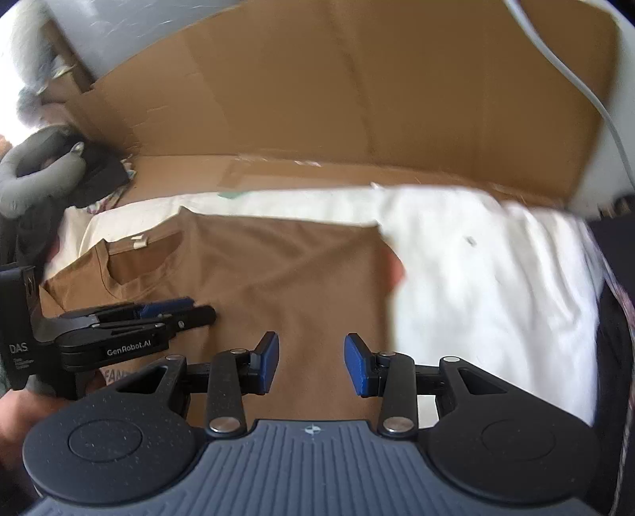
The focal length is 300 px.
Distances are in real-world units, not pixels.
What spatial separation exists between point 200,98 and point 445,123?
1.004 feet

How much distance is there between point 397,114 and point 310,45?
0.339 ft

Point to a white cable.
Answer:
(567, 72)

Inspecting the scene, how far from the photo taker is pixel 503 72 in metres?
0.15

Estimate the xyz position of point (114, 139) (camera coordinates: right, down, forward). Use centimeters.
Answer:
(-44.2, -28.7, 49.5)

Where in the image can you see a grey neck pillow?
(36, 179)

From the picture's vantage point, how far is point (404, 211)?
0.830 feet

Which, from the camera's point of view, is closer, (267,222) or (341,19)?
(341,19)

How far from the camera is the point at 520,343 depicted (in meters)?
0.17

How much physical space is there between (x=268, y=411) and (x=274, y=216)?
0.19 m

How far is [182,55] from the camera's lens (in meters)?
0.27

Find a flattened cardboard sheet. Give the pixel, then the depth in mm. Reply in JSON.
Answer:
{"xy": [357, 103], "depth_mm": 249}

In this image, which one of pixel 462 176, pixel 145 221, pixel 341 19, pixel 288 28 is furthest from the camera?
pixel 145 221

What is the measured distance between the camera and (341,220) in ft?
0.88

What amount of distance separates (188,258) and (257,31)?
0.800 feet

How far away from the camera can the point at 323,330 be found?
0.715ft

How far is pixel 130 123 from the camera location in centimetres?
44.1

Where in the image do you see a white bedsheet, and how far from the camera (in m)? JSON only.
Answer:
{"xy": [488, 278], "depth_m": 0.199}

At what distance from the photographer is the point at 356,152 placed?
0.31 metres

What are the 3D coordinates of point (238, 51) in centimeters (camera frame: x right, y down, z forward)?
(-8.1, -23.0, 24.2)

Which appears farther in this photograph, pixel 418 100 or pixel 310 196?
pixel 310 196
